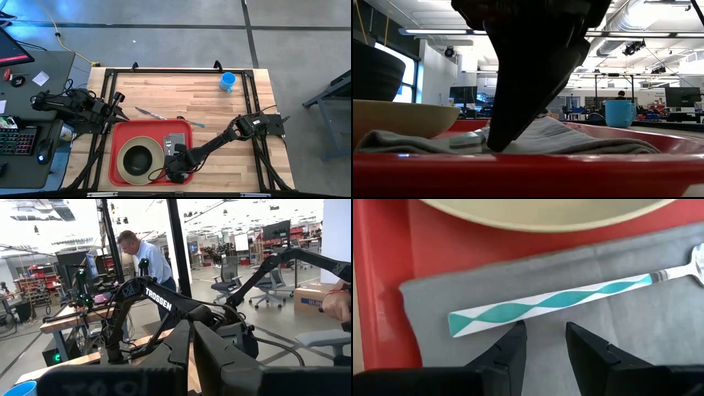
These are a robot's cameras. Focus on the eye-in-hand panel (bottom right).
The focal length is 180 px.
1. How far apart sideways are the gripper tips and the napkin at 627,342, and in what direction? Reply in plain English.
The side-to-side move that centers the gripper on the napkin at 627,342 is 0.050 metres right.
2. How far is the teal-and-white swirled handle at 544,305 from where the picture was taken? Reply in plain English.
From the lens, the teal-and-white swirled handle at 544,305 is about 0.108 metres away.
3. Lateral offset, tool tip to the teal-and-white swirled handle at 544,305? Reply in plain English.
Relative to the jaws, the side-to-side position of the teal-and-white swirled handle at 544,305 is 0.002 metres left.
